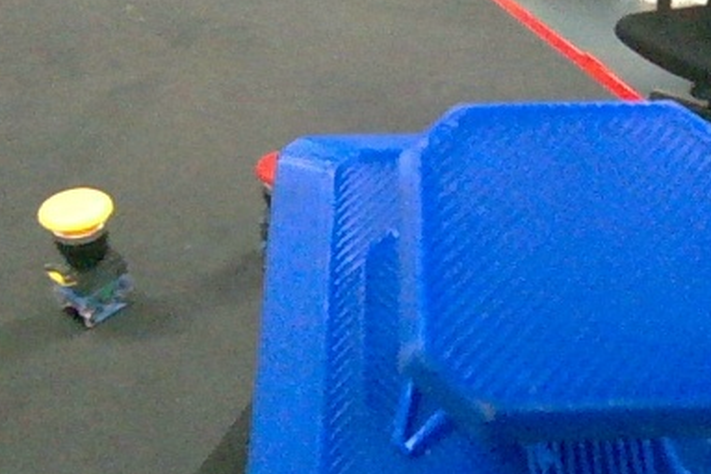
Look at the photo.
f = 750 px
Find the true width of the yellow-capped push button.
It measures about 4.0 cm.

